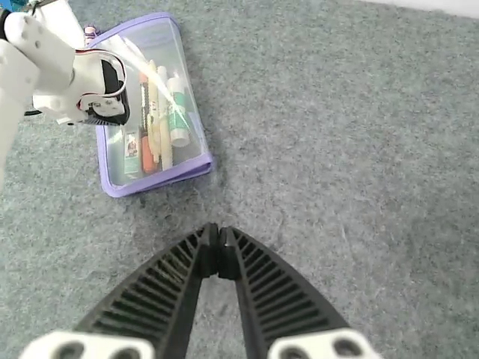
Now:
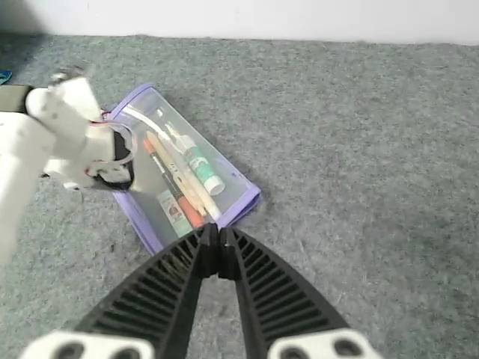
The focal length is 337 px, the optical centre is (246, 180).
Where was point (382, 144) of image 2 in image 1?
[448, 134]
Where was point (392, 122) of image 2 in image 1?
[463, 109]
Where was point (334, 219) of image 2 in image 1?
[381, 209]
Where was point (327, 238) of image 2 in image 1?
[370, 229]
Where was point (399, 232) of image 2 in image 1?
[451, 233]
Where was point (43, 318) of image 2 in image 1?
[69, 264]
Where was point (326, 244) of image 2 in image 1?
[369, 234]
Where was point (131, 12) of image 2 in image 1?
out of view
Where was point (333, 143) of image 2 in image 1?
[392, 124]
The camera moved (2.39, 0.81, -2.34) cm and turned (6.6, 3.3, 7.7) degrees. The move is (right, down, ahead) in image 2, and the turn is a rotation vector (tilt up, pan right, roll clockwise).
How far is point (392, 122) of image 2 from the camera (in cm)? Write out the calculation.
Match in image 1: (463, 109)
Lens distortion: small
With the camera's turn undone = (463, 109) rotated by (-6.6, -3.3, -7.7) degrees = (424, 125)
Parallax in x = 424 - 392 = 32 px
Pixels from centre = 424 - 246 = 178 px
Depth = (focal length * move right - pixels from centre * move ahead) / parallax = (337 * 2.39 - 178 * (-2.34)) / 32 = (805.43 - (-416.52)) / 32 = 1221.95 / 32 = 38.2 cm
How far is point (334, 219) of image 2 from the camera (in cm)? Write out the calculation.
Match in image 1: (381, 209)
Lens distortion: small
With the camera's turn undone = (381, 209) rotated by (-6.6, -3.3, -7.7) degrees = (366, 230)
Parallax in x = 366 - 334 = 32 px
Pixels from centre = 366 - 246 = 120 px
Depth = (focal length * move right - pixels from centre * move ahead) / parallax = (337 * 2.39 - 120 * (-2.34)) / 32 = (805.43 - (-280.8)) / 32 = 1086.23 / 32 = 33.9 cm
